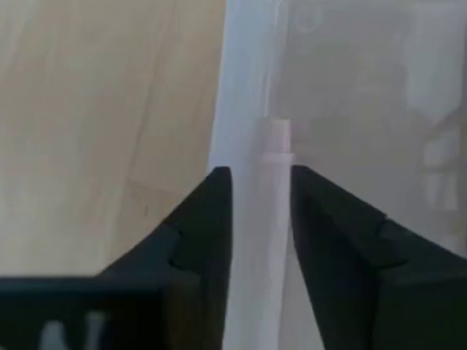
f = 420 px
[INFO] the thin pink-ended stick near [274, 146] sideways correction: 0.5 cm to the right
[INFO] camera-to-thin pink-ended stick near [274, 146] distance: 13.1 cm
